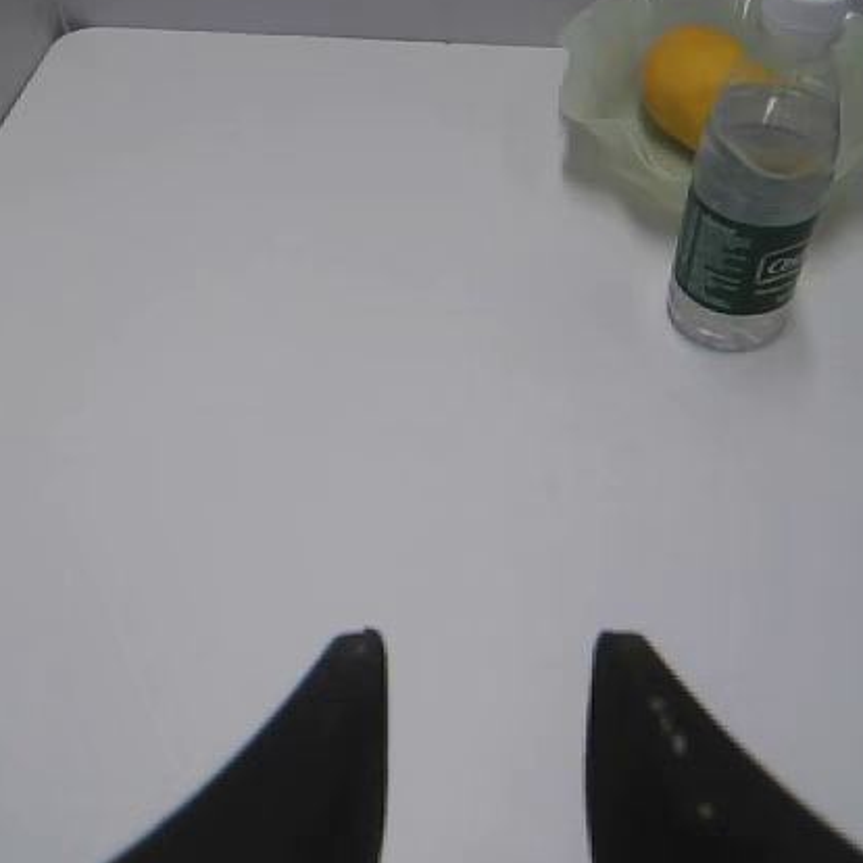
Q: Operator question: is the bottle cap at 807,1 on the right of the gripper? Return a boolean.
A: true
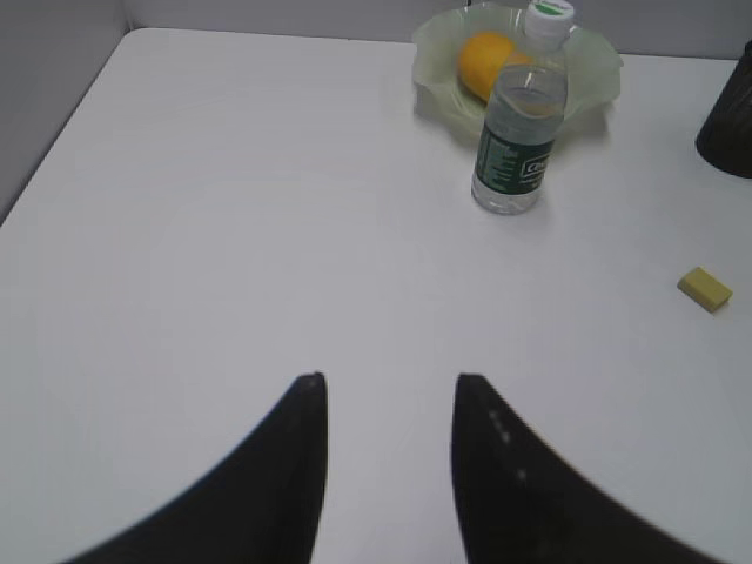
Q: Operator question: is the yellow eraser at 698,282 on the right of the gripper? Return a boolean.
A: true
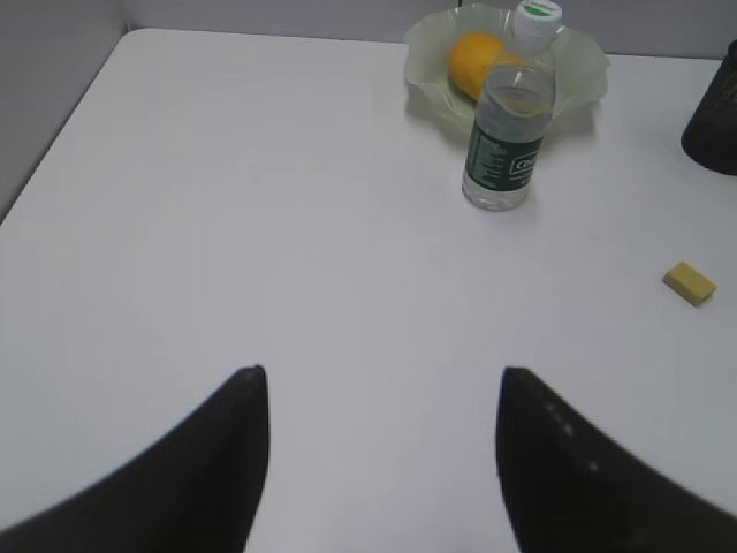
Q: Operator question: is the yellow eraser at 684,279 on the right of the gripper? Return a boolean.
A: true
